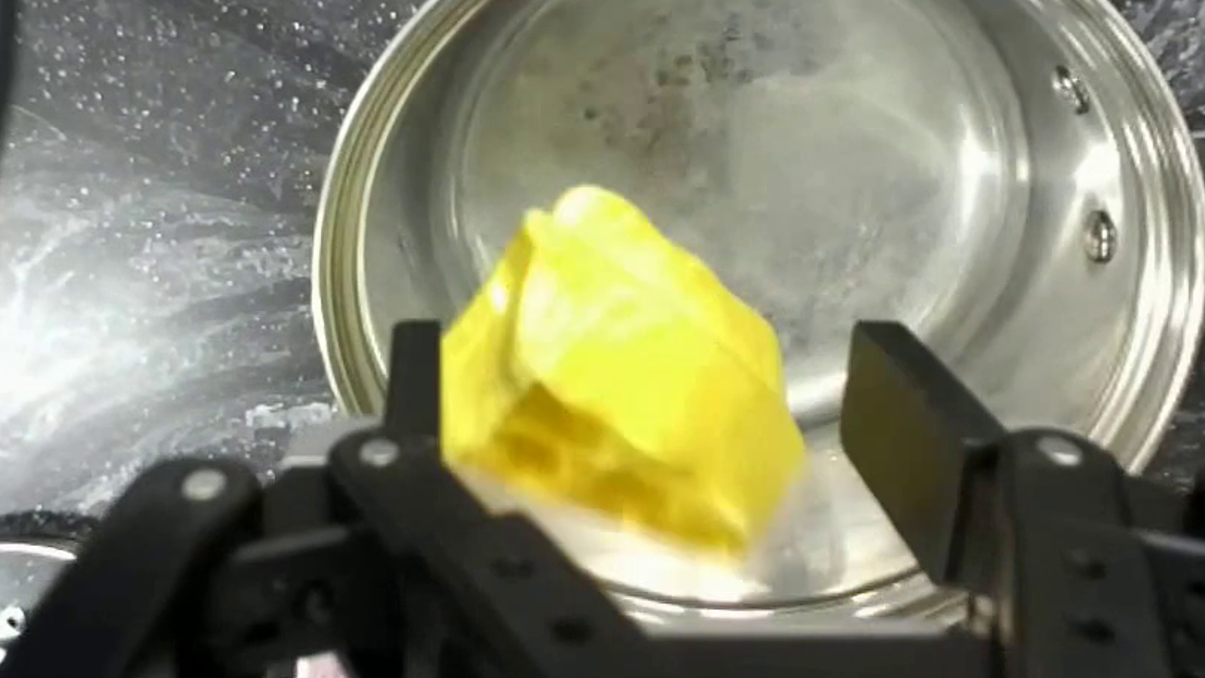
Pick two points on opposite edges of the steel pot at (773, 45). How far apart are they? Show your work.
Real size: about 17.3 cm
Opposite edges: (378, 62), (1165, 426)
Size in the image = sqrt((1165 - 378)^2 + (426 - 62)^2) = 867 px
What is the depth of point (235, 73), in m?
0.33
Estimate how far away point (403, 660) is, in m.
0.11
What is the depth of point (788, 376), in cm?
32.5
